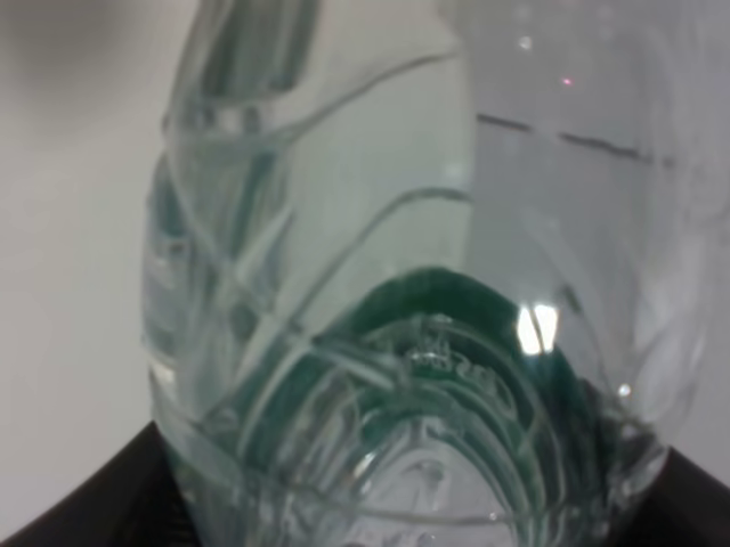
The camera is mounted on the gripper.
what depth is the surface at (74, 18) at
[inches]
The depth is 8.3 in.
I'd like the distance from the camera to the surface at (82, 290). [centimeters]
Its depth is about 24.8 cm.
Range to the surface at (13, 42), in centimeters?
20.0 cm, roughly.
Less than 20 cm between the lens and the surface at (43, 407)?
No
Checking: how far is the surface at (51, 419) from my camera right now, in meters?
It's roughly 0.248 m from the lens.
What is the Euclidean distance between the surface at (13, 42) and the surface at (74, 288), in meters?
Somewhere around 0.085 m.
